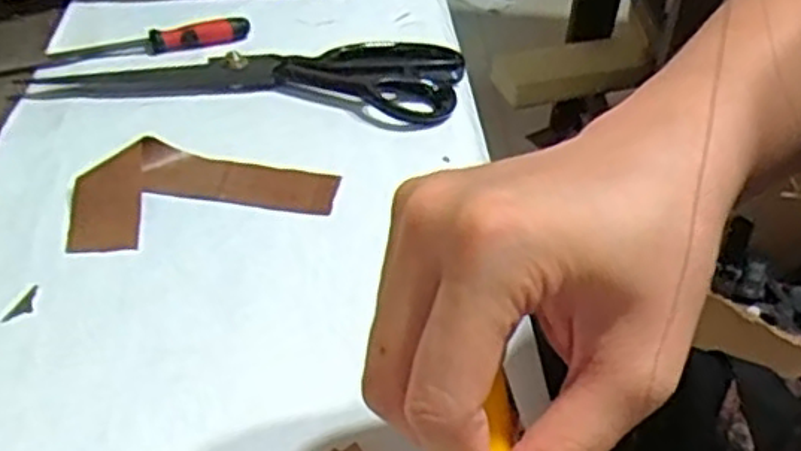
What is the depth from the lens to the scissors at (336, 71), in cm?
49.1
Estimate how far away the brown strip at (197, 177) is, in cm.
40.9
